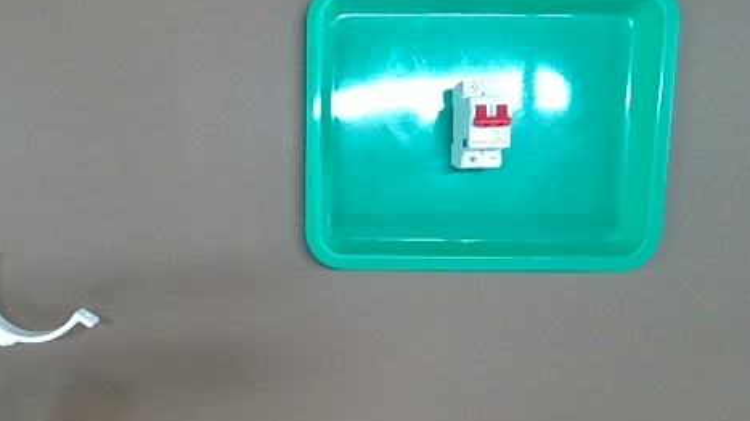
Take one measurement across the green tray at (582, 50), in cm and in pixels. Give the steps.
Real size ≈ 33.5 cm
Edge pixels: (307, 122), (670, 125)
Apparent size = √((670 - 307)² + (125 - 122)²) = 363 px
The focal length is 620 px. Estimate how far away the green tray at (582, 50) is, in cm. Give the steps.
Distance = focal length × real size / apparent size = 620 × 33.5 / 363 = 57.2 cm
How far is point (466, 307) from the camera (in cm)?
61.8
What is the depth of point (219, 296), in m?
0.625
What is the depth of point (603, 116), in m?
0.589
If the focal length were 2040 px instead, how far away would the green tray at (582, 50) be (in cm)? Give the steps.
Distance = focal length × real size / apparent size = 2040 × 33.5 / 363 = 188.3 cm
